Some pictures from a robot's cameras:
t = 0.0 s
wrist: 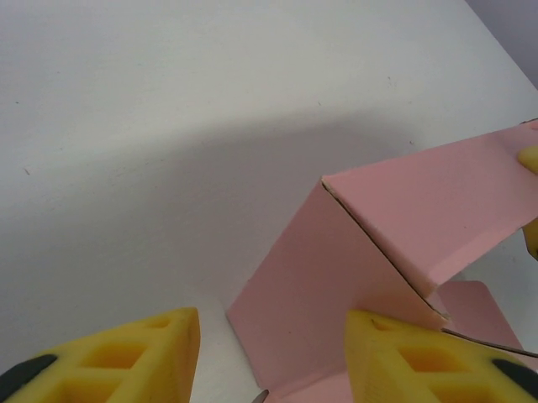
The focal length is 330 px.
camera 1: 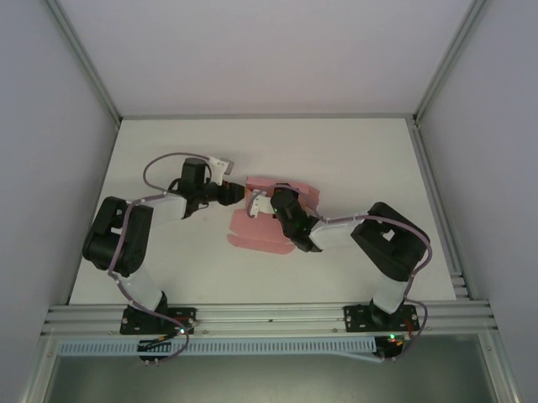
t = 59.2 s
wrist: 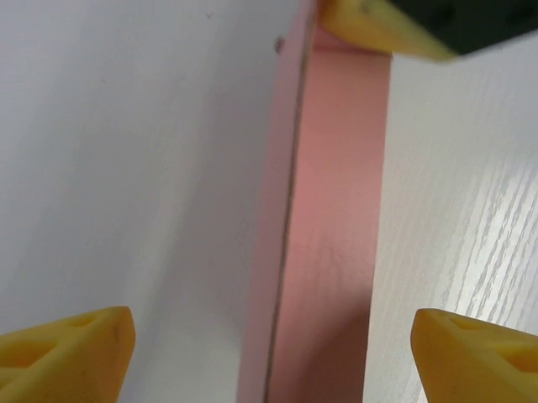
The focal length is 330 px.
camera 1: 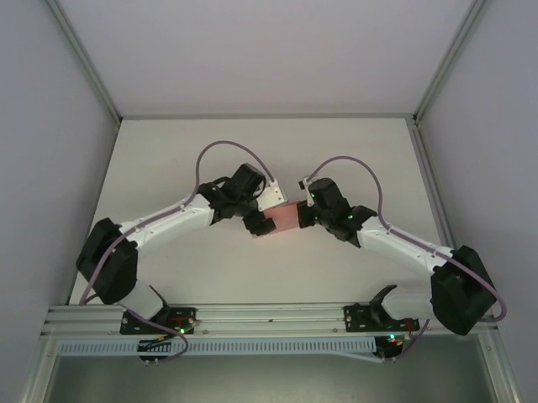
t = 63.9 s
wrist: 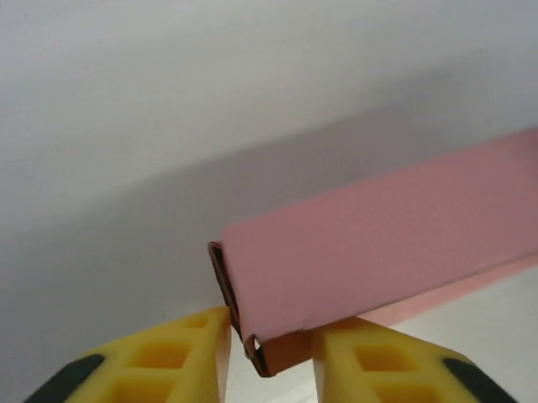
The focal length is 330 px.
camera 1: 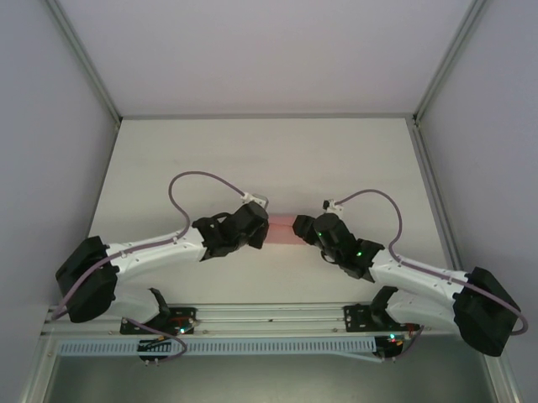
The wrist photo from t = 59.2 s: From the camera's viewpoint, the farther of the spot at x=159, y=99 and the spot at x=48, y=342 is the spot at x=159, y=99.
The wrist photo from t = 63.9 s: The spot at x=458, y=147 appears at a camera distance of 226 millimetres.
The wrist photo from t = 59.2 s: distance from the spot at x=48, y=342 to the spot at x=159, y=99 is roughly 206 millimetres
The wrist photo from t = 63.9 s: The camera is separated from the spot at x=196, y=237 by 195 millimetres.
